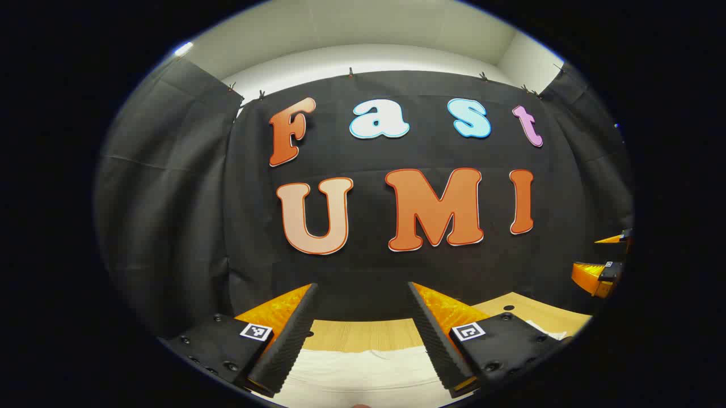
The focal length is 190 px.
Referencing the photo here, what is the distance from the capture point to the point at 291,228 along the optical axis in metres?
0.718

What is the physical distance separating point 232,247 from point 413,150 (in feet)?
3.007

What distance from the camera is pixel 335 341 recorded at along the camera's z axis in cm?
50.2

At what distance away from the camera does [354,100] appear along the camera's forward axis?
2.482 feet

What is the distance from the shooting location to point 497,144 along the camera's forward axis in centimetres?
62.7

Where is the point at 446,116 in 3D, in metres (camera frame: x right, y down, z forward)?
(0.395, -0.487, 0.683)

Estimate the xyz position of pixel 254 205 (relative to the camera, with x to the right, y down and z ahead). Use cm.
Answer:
(-48.1, -1.3, 71.3)

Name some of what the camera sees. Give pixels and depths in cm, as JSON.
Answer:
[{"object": "black cloth wall", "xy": [363, 272], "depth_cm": 70.3}, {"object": "table", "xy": [363, 335], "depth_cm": 55.1}]

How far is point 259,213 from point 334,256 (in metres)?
0.400

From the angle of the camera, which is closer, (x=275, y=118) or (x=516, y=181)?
(x=516, y=181)

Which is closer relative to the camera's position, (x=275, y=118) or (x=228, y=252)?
(x=228, y=252)

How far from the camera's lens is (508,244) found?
1.830 ft

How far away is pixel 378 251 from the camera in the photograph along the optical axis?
2.296 feet

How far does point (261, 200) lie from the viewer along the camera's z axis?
28.74 inches

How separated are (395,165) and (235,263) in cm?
84.3

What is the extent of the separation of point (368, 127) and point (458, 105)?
18.86 inches

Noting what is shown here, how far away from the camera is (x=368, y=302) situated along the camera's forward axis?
2.297 ft
